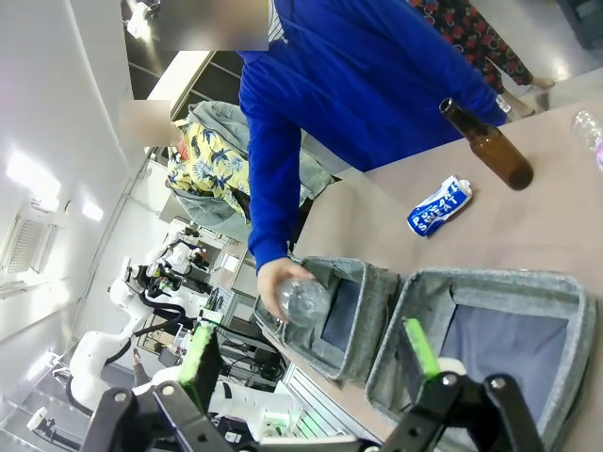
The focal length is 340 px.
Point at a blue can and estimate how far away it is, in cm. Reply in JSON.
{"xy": [453, 193], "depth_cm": 54.3}
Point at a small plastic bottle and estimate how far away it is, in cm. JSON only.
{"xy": [587, 127], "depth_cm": 35.6}
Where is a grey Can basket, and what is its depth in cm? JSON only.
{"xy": [434, 294], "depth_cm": 50.5}
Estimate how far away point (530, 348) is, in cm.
33.5
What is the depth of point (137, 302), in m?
1.061
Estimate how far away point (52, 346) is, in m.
3.696
